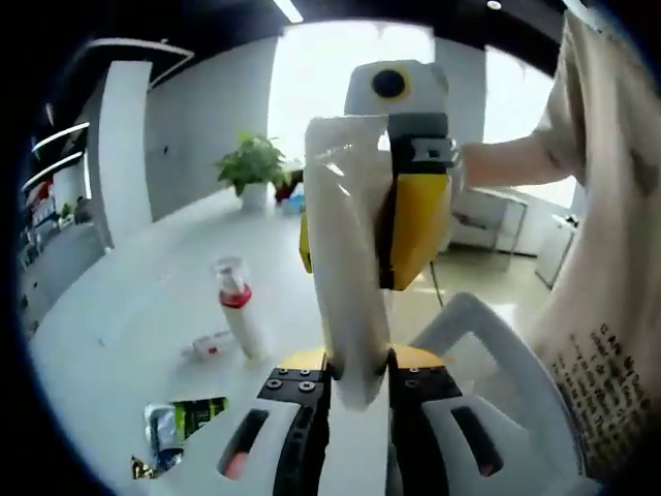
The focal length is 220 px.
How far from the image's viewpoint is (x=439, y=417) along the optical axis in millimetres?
48

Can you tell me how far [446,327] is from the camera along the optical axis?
0.236 meters

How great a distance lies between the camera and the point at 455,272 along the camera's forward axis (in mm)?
1887

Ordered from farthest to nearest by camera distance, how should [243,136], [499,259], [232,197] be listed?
[499,259]
[232,197]
[243,136]

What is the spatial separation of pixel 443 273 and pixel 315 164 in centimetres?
199.9

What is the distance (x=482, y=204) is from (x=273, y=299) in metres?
2.171

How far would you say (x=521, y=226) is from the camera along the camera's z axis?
1.929 meters

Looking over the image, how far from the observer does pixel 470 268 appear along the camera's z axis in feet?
6.412

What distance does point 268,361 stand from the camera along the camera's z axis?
0.286 m

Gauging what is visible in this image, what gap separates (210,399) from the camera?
0.672 ft

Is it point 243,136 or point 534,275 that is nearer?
point 243,136

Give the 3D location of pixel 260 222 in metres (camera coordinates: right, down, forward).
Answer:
(-0.346, -0.121, 0.779)

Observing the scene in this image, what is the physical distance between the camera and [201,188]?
220.8 centimetres

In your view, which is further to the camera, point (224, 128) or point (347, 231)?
point (224, 128)

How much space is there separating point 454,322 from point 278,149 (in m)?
0.972

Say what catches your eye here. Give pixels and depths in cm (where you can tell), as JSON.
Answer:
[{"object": "white tube", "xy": [346, 269], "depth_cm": 6.8}, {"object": "table", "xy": [125, 320]}]

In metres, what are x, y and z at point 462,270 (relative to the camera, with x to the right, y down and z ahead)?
(1.061, 0.151, 1.919)

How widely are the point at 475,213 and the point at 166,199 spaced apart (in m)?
3.882
